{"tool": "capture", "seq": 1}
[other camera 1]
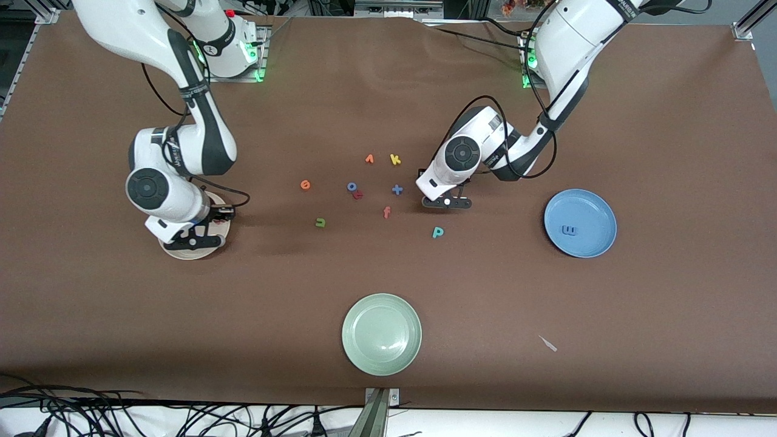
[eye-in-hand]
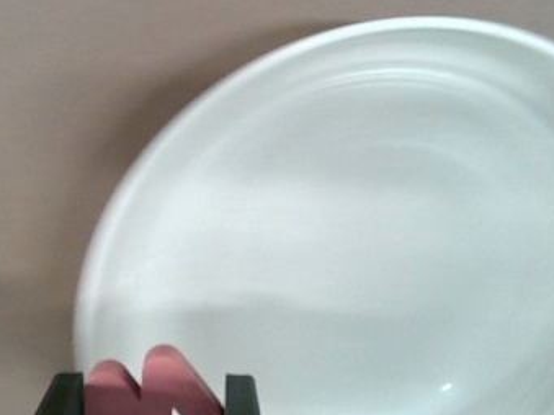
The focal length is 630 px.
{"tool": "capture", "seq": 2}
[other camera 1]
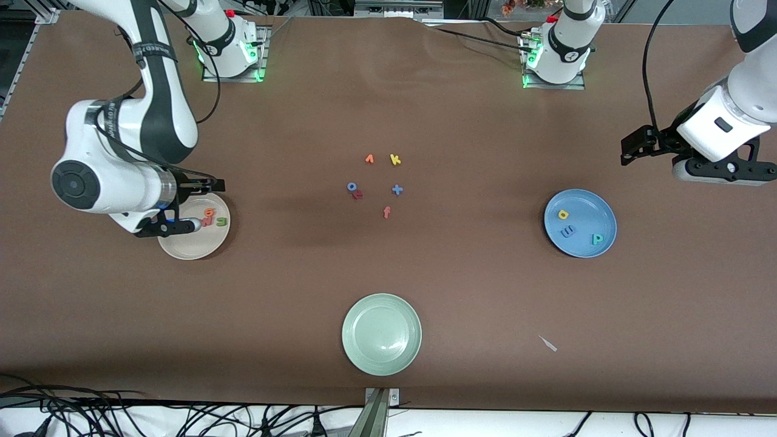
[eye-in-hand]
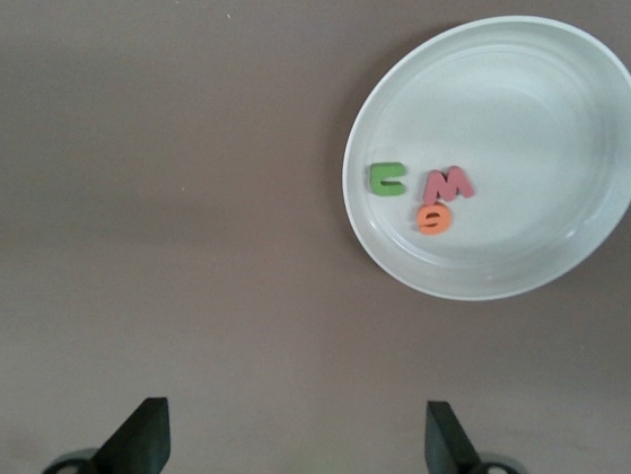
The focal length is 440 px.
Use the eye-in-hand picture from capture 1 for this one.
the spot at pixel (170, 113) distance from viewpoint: 7.7 inches
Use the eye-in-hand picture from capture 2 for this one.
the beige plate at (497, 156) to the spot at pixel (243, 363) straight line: 11.6 inches
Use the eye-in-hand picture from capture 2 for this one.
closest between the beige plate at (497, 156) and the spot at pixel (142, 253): the beige plate at (497, 156)
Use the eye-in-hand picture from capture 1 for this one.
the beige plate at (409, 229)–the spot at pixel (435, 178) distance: 0.7 inches
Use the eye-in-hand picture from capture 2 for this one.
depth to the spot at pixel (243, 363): 16.7 inches
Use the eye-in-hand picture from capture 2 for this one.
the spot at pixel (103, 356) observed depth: 17.2 inches
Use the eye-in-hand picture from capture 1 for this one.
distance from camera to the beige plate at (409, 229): 8.7 inches
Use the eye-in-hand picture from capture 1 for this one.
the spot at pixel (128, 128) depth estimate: 7.6 inches
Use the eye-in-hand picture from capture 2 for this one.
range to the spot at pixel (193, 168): 13.3 inches
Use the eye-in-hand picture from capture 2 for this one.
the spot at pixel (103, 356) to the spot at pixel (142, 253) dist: 5.4 inches
